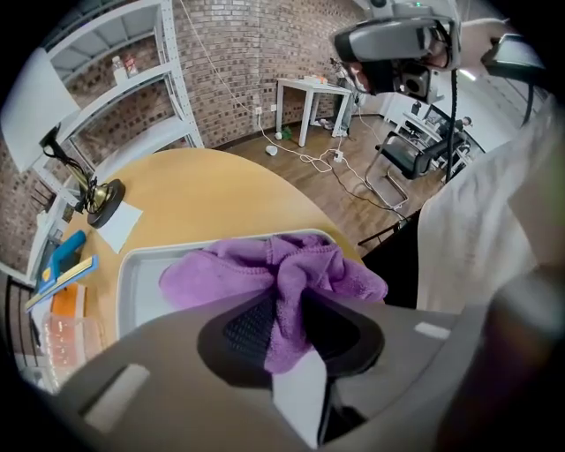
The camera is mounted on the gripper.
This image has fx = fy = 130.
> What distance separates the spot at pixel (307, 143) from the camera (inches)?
64.3 in
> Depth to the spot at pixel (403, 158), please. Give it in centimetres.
93.4 cm
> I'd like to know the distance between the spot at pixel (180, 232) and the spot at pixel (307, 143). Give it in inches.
74.7 in
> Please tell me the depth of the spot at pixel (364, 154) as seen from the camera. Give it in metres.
1.652 m
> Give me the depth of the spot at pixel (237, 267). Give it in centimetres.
10.9 cm
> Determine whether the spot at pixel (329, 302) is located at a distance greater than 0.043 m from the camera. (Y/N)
Y
